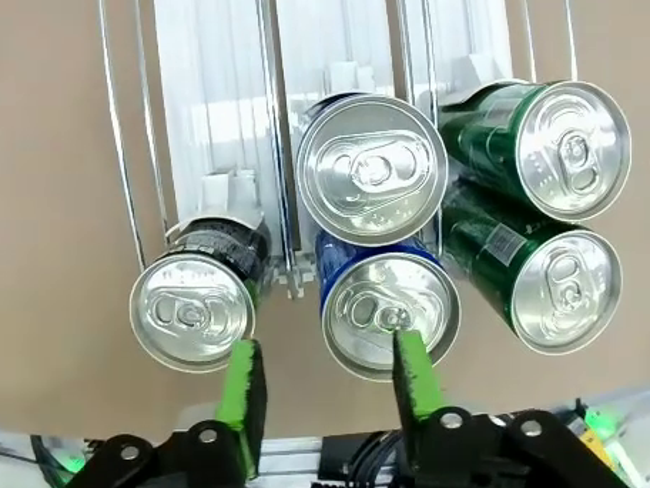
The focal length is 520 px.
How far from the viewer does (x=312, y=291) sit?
1.089 ft

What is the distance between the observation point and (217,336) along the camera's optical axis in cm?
20.0

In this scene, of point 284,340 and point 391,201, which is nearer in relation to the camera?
point 391,201

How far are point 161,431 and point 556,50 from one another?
385 mm

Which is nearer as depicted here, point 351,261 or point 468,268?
point 351,261

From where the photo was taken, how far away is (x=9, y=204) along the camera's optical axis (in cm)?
30.6

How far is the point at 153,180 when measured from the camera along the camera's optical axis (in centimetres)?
30.7

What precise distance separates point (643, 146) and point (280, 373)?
0.30m

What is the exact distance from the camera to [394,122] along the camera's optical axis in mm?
166

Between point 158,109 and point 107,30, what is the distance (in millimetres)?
61

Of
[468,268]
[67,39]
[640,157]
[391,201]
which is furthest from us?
[640,157]

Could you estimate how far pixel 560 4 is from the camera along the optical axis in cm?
28.7

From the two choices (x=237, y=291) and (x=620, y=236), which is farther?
(x=620, y=236)

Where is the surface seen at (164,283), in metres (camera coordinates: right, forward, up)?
(-0.063, 0.195, -0.016)

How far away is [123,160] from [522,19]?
0.27 m

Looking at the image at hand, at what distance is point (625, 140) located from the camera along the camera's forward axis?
0.17m

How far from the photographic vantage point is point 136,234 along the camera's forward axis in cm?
31.2

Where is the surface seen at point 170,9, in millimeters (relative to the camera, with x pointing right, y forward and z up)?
(-90, 273, 138)

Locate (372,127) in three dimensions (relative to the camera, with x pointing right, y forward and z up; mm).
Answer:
(16, 166, 38)

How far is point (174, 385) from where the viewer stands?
0.35 metres

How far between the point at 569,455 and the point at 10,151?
1.138 ft

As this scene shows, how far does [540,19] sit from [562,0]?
22 mm

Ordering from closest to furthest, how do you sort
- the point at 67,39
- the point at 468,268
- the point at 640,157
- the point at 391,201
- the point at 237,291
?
the point at 391,201 → the point at 237,291 → the point at 468,268 → the point at 67,39 → the point at 640,157
